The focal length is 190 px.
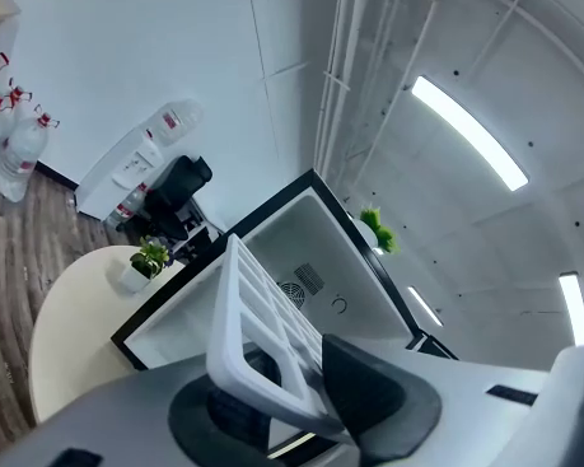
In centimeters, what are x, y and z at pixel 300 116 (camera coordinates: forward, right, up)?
(268.3, 12.4, 177.7)

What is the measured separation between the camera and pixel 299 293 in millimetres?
490

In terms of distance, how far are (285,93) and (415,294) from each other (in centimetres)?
511.0

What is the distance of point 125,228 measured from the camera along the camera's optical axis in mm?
1706

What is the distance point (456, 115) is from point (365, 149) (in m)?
2.42

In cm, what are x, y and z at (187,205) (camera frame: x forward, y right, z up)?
(224.2, -130.0, 36.0)

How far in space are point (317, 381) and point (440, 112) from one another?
6.490ft

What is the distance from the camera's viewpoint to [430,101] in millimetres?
1212

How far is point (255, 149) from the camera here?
8.643 ft

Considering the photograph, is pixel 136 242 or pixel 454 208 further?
pixel 454 208

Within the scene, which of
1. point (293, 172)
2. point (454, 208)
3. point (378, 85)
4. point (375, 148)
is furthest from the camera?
point (293, 172)

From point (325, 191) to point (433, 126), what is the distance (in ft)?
9.73

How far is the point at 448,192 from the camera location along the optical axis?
100.10 inches

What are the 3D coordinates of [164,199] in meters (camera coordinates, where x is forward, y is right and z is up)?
(1.802, -1.323, 0.371)

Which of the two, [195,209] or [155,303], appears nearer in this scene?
[155,303]

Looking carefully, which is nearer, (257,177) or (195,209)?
(195,209)

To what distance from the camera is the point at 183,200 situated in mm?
2065

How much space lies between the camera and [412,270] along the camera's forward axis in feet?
14.91

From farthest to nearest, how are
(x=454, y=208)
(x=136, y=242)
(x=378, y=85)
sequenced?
(x=454, y=208), (x=378, y=85), (x=136, y=242)

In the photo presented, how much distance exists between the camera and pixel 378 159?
3445 millimetres

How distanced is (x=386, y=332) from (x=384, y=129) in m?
3.45

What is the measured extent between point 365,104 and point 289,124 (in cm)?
115.7

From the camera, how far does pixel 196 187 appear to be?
2124 millimetres
